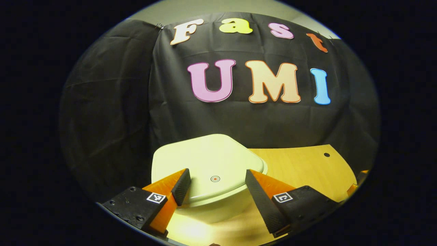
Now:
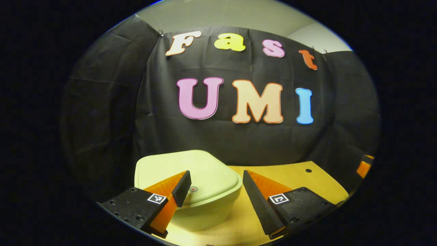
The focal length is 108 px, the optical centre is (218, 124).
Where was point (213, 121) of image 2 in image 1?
[230, 103]
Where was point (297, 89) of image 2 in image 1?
[311, 69]
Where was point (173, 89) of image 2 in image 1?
[184, 75]
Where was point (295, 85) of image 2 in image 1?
[309, 65]
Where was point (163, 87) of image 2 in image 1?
[173, 75]
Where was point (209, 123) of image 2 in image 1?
[225, 105]
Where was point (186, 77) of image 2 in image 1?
[196, 61]
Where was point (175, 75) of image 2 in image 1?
[184, 61]
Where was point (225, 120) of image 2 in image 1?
[242, 100]
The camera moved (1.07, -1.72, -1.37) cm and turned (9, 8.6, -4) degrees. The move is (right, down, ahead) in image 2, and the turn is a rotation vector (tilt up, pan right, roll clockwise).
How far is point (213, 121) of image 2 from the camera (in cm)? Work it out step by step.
Match in image 1: (230, 103)
Lens distortion: small
With the camera's turn undone = (230, 103) rotated by (-9, -8.6, 4) degrees = (214, 121)
Disparity in x = 214 - 213 = 1 px, too small to triangulate
Estimated depth ~ 61.6 cm
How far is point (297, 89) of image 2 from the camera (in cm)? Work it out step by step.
Match in image 1: (311, 69)
Lens distortion: too large to triangulate
Estimated depth ~ 53.5 cm
